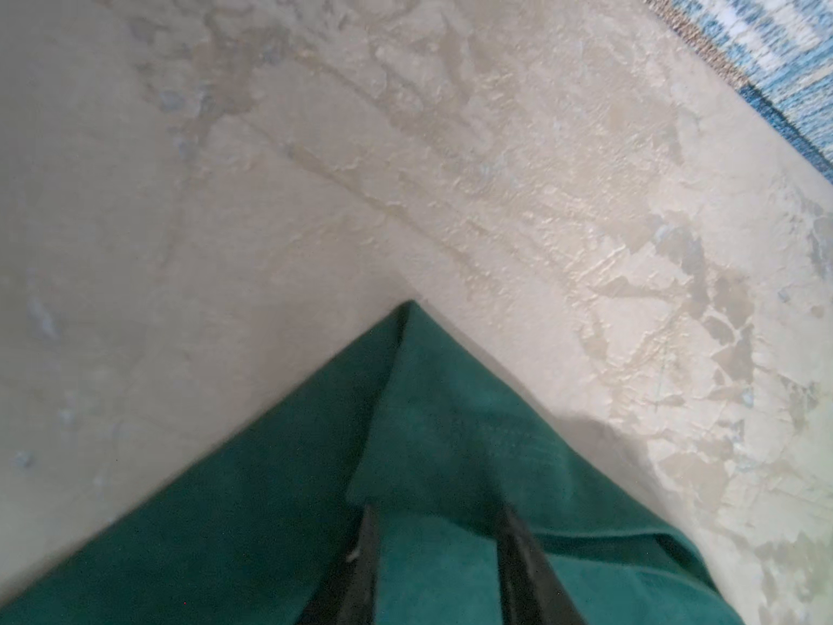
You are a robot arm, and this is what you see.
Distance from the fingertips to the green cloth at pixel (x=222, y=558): 0.051 metres.
